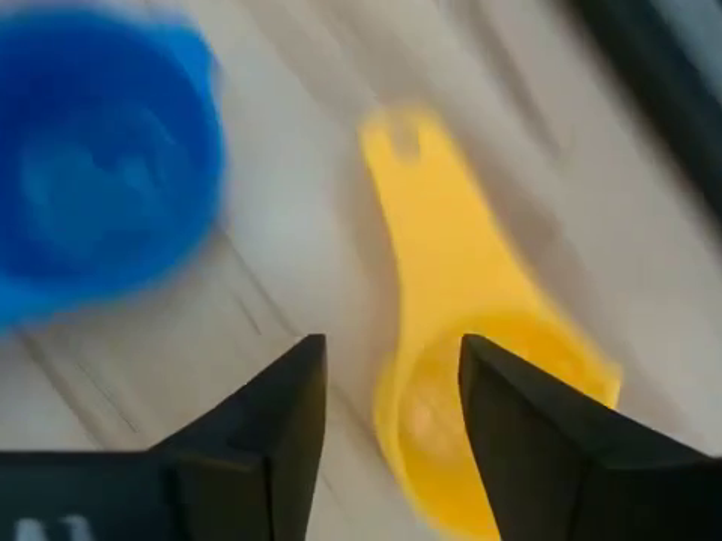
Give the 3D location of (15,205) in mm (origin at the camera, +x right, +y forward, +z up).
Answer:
(-106, 146, 20)

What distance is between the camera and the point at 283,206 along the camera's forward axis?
0.17m

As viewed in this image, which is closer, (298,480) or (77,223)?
(298,480)

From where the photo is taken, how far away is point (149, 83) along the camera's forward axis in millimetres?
140

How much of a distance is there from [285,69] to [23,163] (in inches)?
3.65

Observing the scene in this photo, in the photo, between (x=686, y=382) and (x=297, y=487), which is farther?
(x=686, y=382)

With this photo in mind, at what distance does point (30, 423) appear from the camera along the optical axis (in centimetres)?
14.9

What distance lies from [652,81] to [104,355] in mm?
242

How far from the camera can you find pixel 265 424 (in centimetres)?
6.5

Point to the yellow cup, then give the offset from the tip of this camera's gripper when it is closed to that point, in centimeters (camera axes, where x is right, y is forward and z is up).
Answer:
(430,414), offset (1.6, 5.5, -2.9)

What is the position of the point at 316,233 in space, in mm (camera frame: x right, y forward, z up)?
(-16, 177, 13)

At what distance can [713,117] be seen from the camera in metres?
0.21

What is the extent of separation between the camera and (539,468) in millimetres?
70

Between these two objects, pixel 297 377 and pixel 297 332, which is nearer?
pixel 297 377

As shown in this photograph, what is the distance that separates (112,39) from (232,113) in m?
0.05

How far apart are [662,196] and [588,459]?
0.641 feet

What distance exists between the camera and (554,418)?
6.8 cm

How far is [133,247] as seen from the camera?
6.16 inches
